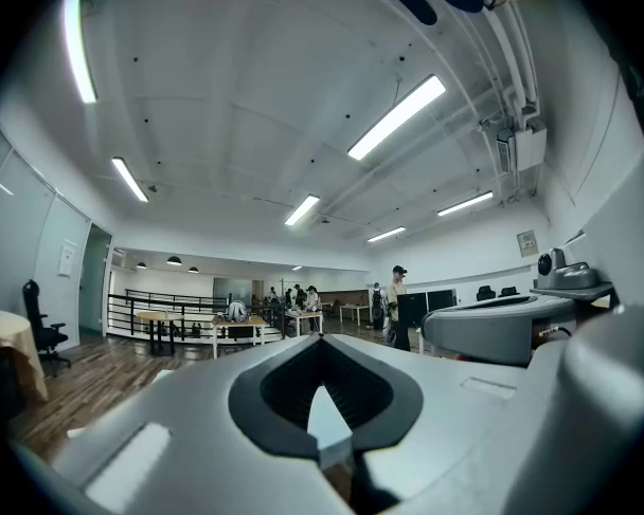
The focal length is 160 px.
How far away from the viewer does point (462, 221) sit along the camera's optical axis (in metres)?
3.53

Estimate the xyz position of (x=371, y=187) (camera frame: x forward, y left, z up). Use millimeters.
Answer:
(3003, -998, 1415)

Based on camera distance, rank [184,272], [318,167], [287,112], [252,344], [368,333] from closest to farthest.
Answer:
1. [287,112]
2. [318,167]
3. [252,344]
4. [368,333]
5. [184,272]

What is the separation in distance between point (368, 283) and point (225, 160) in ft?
19.09

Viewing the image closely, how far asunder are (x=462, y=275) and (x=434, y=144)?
344.2 cm

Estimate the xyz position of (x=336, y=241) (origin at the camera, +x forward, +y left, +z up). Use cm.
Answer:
(552.5, -49.8, 55.7)

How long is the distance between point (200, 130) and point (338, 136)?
2.17 meters

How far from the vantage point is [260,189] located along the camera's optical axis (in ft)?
10.91

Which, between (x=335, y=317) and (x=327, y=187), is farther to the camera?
(x=335, y=317)

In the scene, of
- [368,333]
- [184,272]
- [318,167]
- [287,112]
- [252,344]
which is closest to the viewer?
[287,112]

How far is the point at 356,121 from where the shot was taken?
6.037 feet

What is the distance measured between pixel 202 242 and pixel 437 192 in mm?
5638

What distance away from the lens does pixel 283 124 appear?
1886 millimetres

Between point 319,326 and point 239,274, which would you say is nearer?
point 319,326

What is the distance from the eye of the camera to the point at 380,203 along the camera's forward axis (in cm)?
370.4

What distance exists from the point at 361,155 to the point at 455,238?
3940 mm

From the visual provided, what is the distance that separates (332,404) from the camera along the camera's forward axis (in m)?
0.59

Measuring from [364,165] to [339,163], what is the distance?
0.48m

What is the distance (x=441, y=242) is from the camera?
158.46 inches

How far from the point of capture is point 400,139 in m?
2.02

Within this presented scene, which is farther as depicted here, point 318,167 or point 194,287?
point 194,287

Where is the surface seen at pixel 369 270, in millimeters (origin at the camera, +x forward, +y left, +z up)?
(6111, -1848, -500)

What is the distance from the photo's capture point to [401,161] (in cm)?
236.9
